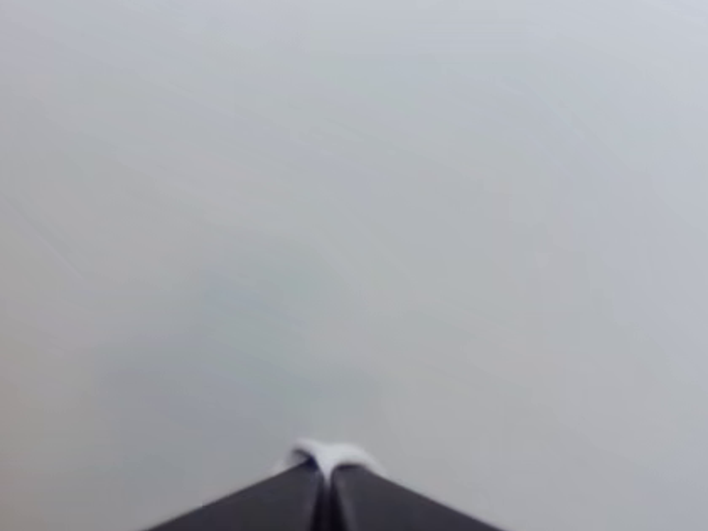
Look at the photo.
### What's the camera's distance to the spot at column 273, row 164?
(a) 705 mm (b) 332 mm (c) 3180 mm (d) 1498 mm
b

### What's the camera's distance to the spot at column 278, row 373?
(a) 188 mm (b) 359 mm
b

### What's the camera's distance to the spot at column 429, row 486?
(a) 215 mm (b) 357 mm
b

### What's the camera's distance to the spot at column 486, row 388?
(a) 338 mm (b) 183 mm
a

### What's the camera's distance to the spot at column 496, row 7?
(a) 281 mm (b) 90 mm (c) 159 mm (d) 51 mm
a

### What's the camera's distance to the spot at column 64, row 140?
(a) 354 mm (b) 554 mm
a

